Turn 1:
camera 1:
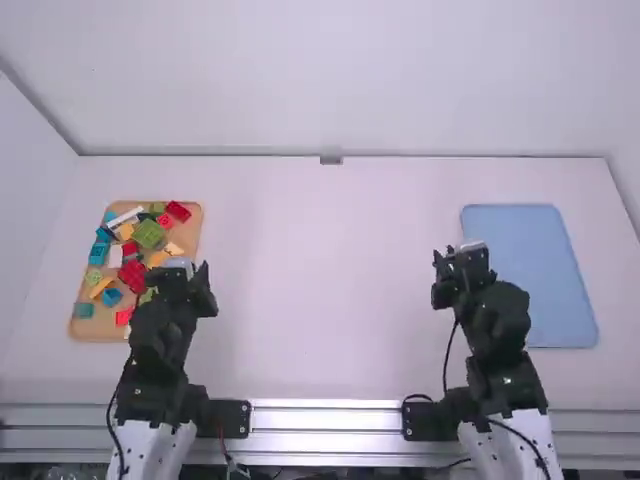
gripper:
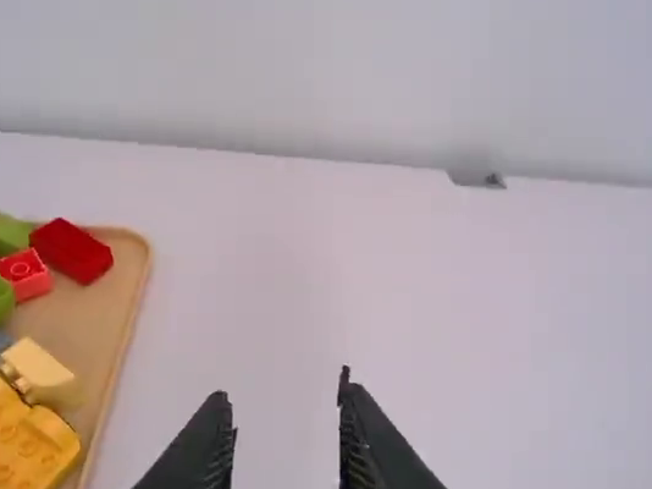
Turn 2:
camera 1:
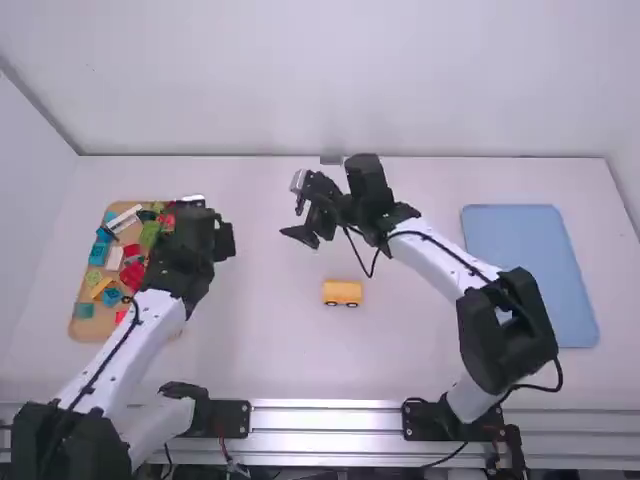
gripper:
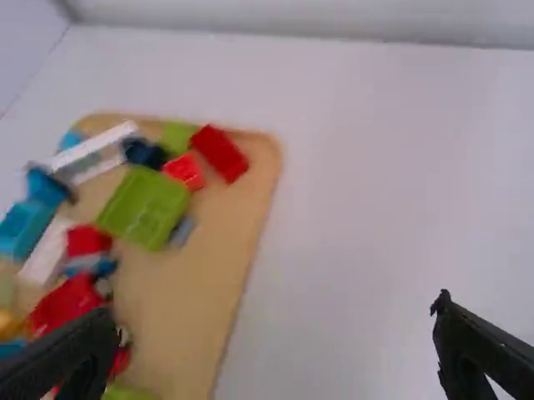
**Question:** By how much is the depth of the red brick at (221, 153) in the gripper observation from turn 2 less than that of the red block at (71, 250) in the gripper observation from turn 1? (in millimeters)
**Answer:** 53 mm

